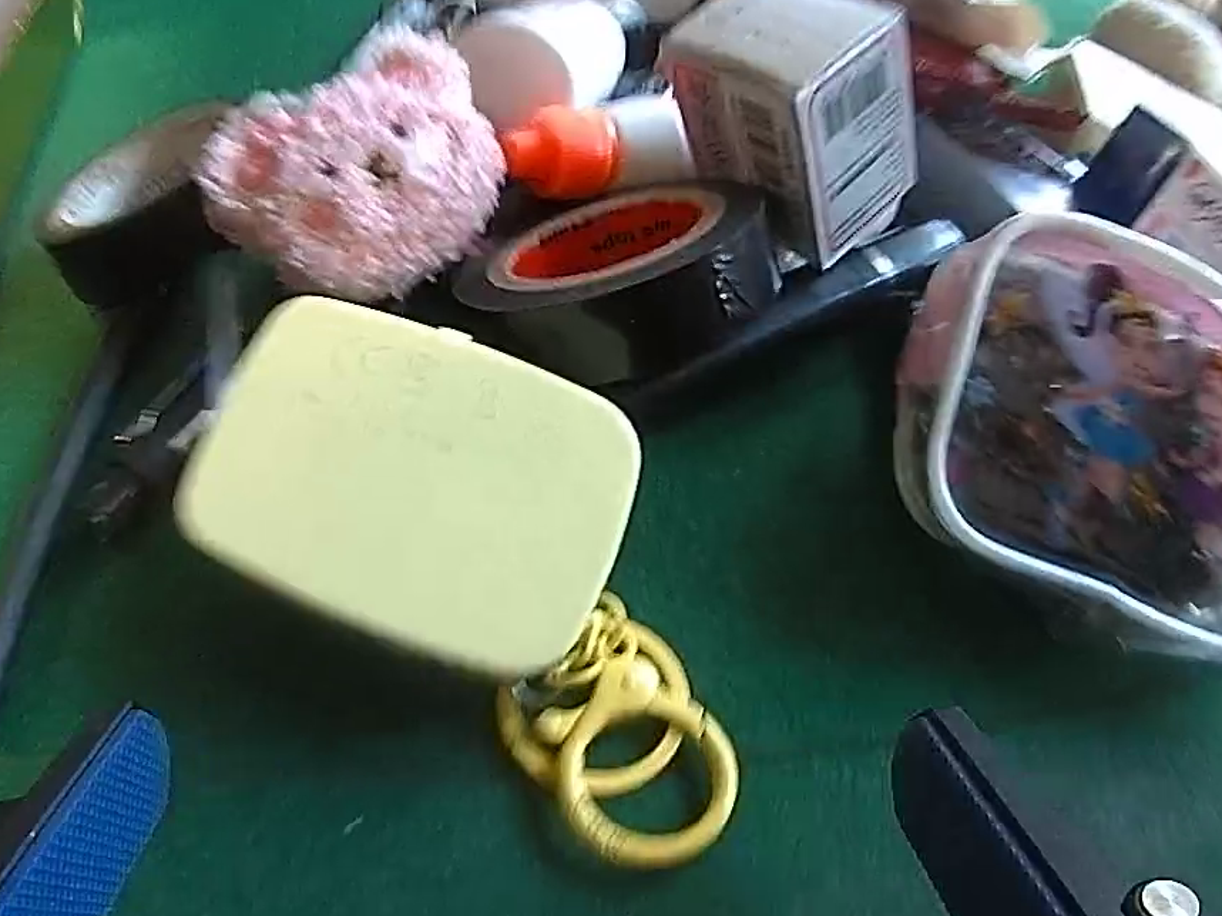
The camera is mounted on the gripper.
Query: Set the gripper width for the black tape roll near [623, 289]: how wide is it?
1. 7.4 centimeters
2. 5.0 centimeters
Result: 2.
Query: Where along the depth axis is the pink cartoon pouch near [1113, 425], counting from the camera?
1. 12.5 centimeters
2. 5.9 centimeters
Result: 1.
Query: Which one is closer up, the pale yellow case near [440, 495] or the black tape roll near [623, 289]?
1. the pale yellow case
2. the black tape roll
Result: 1.
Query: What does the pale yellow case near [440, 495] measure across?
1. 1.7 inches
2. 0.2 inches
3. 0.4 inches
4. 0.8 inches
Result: 1.
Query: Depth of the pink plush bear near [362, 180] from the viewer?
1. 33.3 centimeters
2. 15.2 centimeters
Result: 2.
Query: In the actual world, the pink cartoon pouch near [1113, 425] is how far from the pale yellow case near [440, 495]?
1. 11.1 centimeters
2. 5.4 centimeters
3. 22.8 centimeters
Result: 1.
